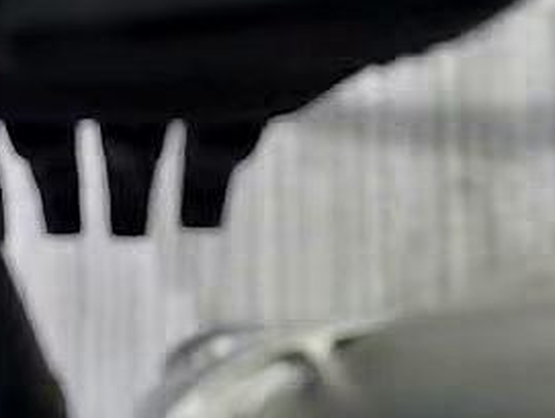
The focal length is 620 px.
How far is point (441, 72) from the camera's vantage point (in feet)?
2.077

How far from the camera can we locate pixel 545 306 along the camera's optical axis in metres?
0.107

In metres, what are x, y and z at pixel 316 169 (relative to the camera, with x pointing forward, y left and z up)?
(0.629, -0.035, 0.038)

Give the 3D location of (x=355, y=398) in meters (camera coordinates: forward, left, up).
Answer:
(0.079, -0.009, -0.023)

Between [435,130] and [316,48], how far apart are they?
0.586 metres

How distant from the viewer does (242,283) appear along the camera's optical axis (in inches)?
24.58

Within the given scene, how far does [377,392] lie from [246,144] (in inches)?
2.19

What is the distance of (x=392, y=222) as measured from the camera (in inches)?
24.56

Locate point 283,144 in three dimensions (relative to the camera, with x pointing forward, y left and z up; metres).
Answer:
(0.631, -0.004, 0.063)

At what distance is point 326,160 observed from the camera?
62.9cm

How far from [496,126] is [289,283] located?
0.765 ft

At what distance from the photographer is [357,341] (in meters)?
0.110

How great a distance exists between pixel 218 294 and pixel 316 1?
1.904 feet

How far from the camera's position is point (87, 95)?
64mm

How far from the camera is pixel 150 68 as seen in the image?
0.060 metres

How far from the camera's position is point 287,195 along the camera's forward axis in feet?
2.062

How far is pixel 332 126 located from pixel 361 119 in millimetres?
26
